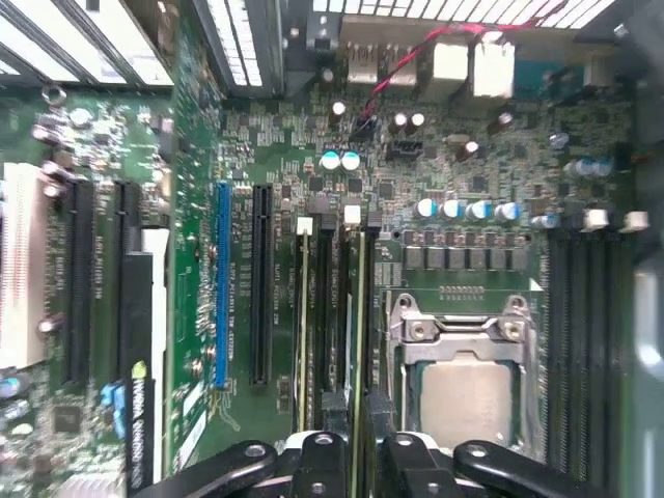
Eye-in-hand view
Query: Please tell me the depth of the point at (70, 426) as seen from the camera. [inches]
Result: 7.3 in
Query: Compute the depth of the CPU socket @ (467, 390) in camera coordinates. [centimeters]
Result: 19.2 cm
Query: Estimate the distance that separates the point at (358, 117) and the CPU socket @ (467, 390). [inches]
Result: 5.4 in
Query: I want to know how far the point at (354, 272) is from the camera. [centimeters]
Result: 18.9 cm
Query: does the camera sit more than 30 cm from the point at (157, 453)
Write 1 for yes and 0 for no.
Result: 0
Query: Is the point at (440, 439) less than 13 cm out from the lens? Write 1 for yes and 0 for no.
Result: 0
